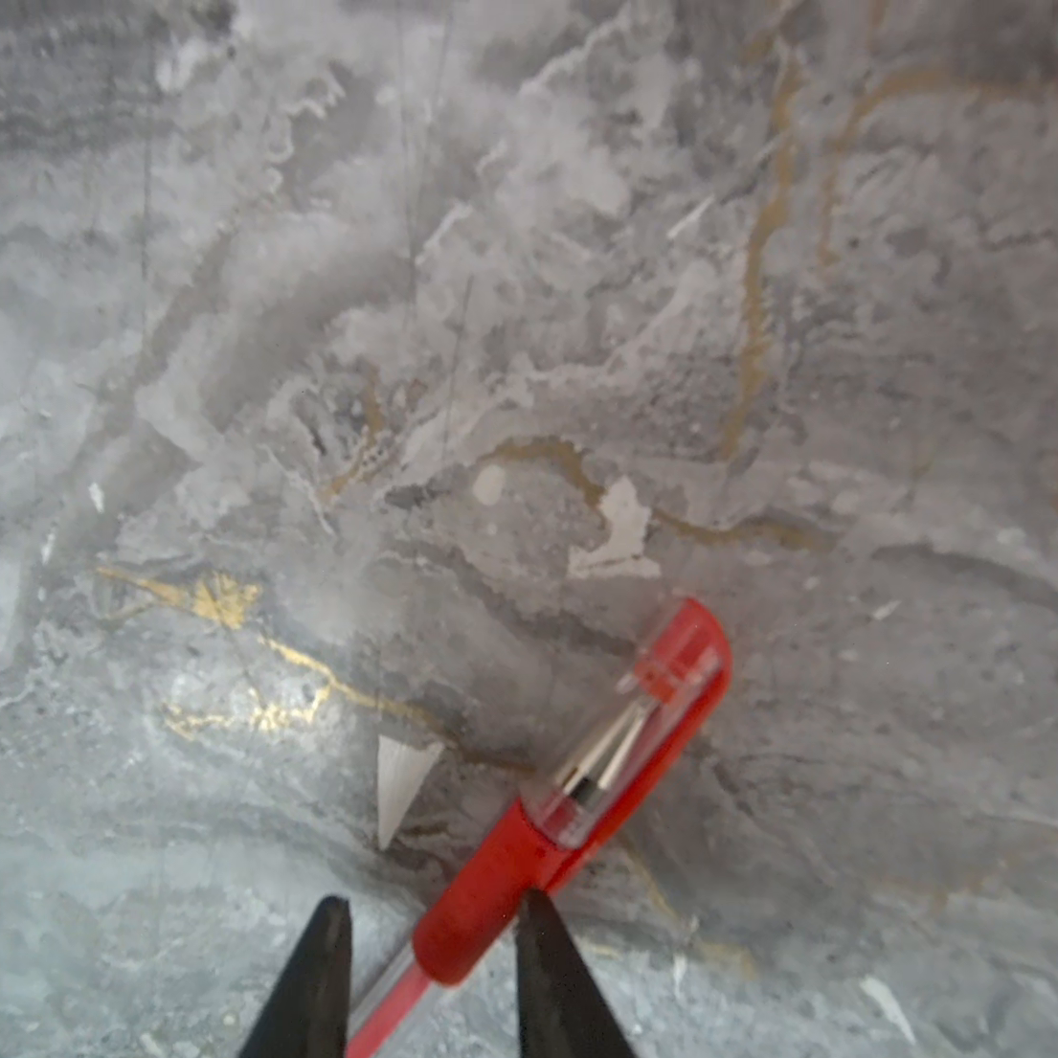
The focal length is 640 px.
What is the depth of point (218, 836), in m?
0.11
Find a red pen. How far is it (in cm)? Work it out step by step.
Location: (585, 796)
Edges: (499, 820), (568, 880)
Size in the image = √((568 − 499)² + (880 − 820)²) = 91 px
Actual size ≈ 1.3 cm
Depth = focal length × actual size / size in the image = 640 × 1.3 / 91 = 9.1 cm
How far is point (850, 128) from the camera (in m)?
0.08
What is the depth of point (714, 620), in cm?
9.1
